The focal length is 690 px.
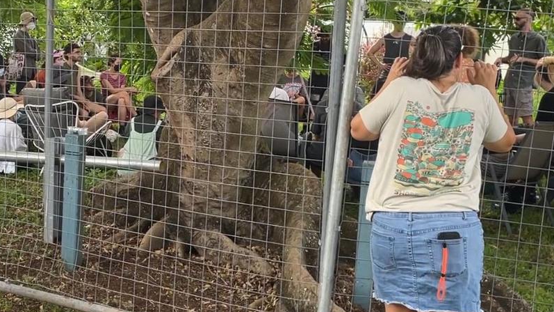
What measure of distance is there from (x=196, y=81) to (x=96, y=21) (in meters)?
1.73

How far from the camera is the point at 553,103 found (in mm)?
6332

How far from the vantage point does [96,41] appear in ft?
16.1

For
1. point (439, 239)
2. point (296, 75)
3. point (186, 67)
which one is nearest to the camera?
point (439, 239)

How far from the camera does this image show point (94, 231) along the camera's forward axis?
215 inches

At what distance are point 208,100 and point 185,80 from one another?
0.26 m

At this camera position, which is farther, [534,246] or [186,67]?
[534,246]

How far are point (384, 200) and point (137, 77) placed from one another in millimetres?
4139

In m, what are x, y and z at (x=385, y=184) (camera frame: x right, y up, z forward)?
(0.48, -0.13, 3.15)

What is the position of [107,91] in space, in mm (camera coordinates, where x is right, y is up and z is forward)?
(-1818, 687, 7242)

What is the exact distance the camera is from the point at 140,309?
4.39 m

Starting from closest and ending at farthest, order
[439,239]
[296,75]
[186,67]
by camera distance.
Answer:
[439,239]
[186,67]
[296,75]

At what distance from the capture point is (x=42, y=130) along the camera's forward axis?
622cm

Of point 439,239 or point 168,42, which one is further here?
point 168,42

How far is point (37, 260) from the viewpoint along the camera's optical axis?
500cm

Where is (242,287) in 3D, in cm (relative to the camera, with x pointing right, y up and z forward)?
(-24, -90, 480)

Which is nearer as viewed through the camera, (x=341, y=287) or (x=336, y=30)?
(x=336, y=30)

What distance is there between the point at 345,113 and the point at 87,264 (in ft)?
8.28

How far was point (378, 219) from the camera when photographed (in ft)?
10.4

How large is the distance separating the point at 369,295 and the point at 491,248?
2.46 meters

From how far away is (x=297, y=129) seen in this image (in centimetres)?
546

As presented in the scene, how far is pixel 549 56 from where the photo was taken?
182 inches

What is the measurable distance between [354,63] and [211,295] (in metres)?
2.24
